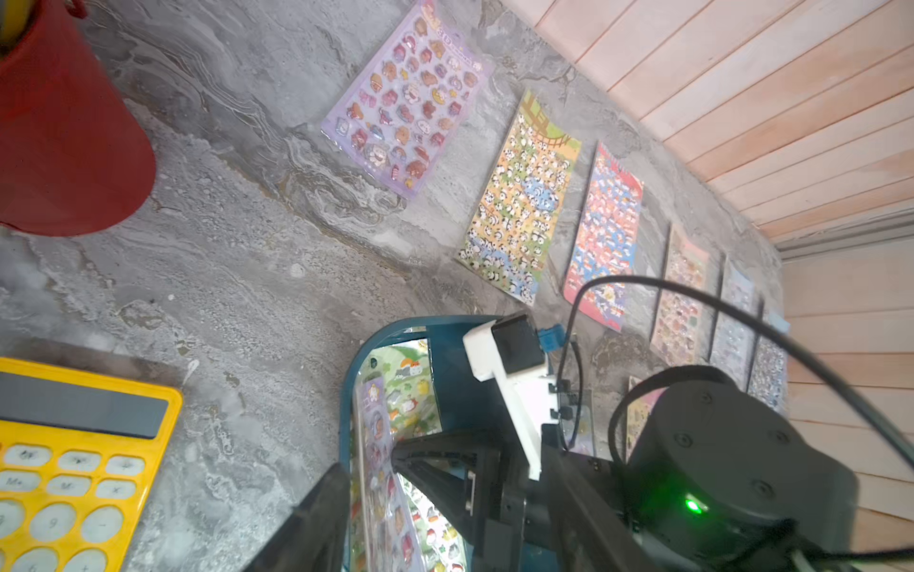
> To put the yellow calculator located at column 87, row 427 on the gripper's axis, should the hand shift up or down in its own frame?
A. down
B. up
A. down
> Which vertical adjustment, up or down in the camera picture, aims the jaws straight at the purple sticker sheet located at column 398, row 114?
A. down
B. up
B. up
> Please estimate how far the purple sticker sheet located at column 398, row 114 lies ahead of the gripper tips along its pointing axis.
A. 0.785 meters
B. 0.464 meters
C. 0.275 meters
C. 0.275 meters
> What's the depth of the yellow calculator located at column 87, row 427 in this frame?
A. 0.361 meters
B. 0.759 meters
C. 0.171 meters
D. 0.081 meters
C. 0.171 meters
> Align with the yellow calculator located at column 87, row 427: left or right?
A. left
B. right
A. left
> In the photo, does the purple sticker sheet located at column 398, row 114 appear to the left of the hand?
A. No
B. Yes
B. Yes
